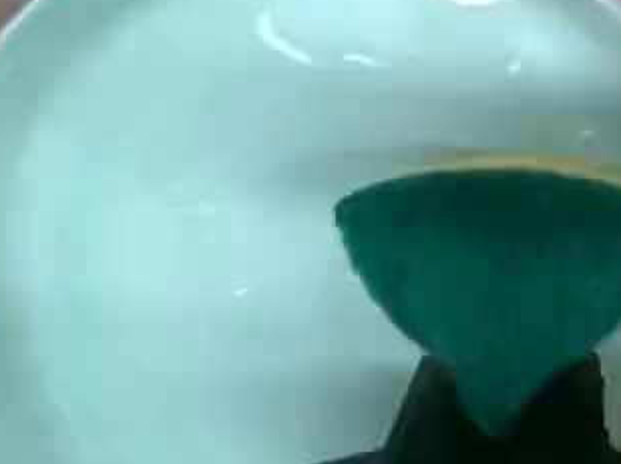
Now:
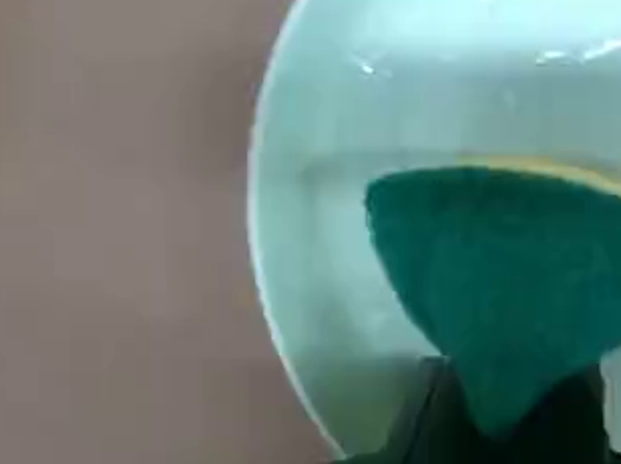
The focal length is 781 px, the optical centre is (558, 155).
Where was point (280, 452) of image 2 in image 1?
out of view
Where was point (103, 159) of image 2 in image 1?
out of view
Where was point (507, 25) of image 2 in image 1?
[191, 121]
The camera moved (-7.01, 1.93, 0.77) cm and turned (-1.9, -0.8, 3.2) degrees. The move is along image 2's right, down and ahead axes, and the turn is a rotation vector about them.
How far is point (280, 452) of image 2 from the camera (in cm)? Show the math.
In image 1: out of view, so can't triangulate
Depth by eye ≈ 19.4 cm
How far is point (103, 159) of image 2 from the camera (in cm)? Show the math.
In image 1: out of view, so can't triangulate
Depth by eye ≈ 18.1 cm
